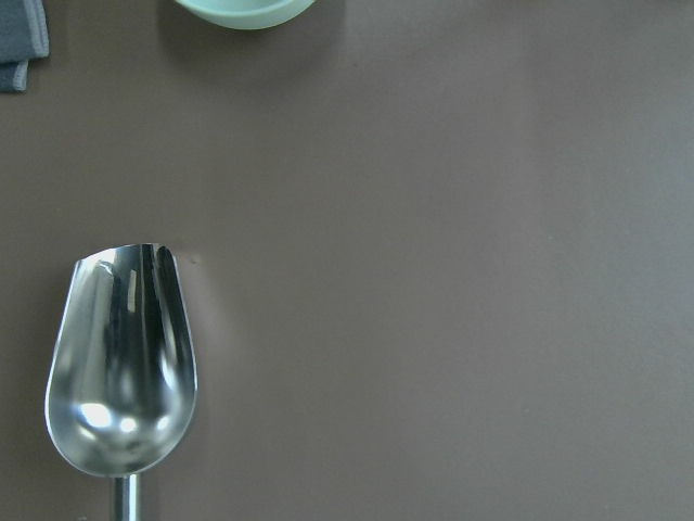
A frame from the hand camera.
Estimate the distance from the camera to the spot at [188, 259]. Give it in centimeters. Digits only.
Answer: 36.0
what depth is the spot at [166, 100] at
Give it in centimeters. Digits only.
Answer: 36.4
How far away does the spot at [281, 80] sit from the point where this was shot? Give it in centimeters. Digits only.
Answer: 36.0
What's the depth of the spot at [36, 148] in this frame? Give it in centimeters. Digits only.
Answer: 36.9
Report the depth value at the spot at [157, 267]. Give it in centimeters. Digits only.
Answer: 34.8
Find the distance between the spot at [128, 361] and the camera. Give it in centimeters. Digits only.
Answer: 33.7
